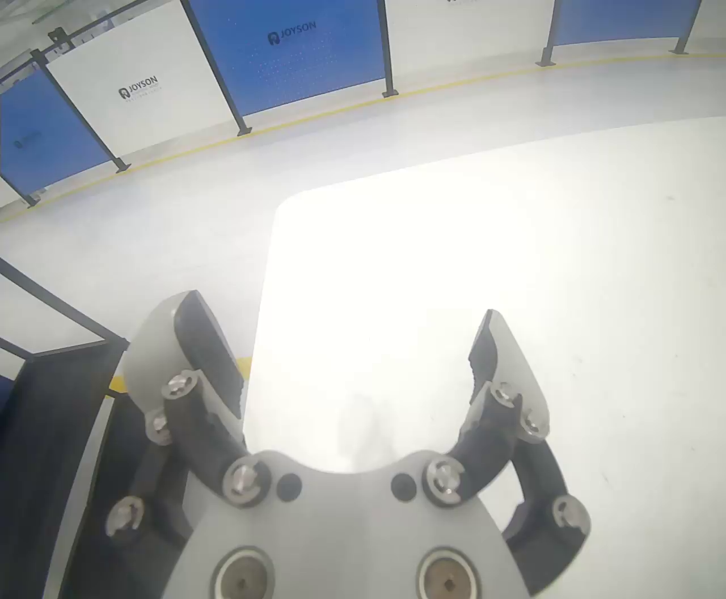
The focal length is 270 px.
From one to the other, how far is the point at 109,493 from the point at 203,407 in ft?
2.988

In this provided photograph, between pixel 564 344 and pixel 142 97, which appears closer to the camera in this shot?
pixel 564 344

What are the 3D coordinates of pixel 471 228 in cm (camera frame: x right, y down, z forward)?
(15.2, -9.0, 34.4)

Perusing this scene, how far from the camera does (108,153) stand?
2.661 meters

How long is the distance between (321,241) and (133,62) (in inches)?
124.17

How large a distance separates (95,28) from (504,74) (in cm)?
343.1

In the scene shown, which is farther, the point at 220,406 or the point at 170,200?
the point at 170,200

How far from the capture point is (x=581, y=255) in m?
0.286

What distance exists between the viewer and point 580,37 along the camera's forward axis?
2.114m

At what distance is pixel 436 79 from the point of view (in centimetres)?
243.5

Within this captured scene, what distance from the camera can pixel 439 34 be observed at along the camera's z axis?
216.0cm

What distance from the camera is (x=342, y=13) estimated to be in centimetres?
198.6

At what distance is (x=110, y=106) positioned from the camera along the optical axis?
2334 mm

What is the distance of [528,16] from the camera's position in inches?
79.67

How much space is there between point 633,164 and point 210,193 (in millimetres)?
2374

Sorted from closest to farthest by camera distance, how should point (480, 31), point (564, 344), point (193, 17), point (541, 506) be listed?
point (541, 506), point (564, 344), point (193, 17), point (480, 31)

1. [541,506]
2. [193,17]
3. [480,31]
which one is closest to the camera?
[541,506]

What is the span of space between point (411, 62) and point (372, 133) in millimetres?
925

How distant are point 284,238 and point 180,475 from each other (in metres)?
0.372

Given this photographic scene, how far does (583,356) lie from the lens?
22.7 centimetres

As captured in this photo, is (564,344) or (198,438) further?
(564,344)

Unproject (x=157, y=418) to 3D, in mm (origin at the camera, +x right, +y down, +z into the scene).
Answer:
(-58, 36, 78)

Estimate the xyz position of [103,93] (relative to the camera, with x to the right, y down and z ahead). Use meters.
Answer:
(-2.270, -1.870, 2.237)
